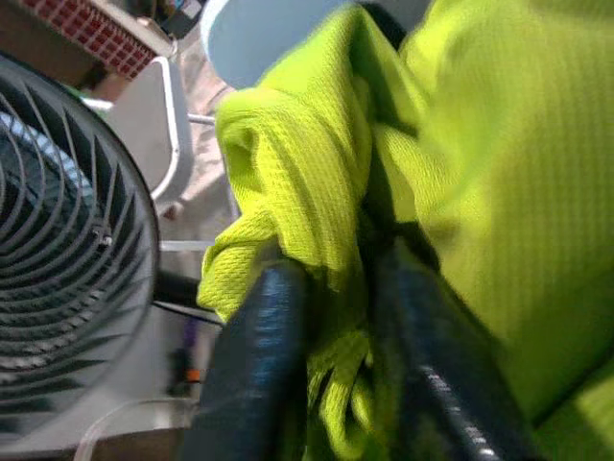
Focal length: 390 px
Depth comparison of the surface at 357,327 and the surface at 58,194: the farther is the surface at 58,194.
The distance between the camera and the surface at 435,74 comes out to 11.1 centimeters.
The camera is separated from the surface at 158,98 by 84.4 centimeters.
